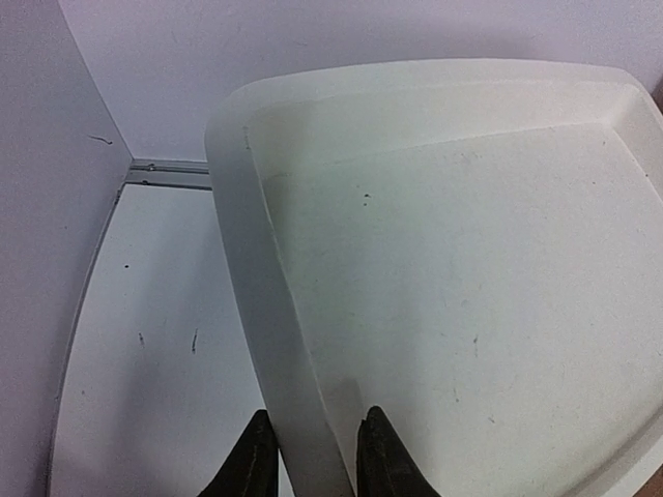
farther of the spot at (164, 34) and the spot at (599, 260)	The spot at (164, 34)
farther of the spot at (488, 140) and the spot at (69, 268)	The spot at (69, 268)
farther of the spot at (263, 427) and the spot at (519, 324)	The spot at (519, 324)
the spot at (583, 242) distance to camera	13 cm
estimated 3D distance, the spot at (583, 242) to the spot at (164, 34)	38 cm
